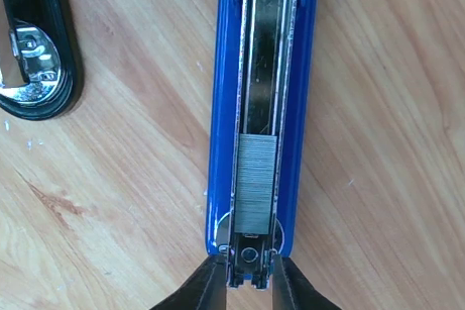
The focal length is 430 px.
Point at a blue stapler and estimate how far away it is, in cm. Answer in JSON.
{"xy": [266, 2], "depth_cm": 12.7}
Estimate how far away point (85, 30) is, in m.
0.16
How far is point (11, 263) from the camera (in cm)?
19.3
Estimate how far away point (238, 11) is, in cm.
14.4
